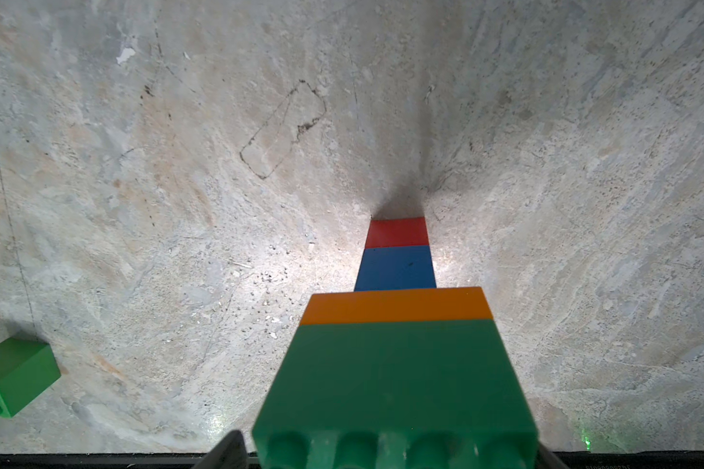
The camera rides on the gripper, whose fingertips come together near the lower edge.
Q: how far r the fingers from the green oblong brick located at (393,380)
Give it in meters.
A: 0.029 meters.
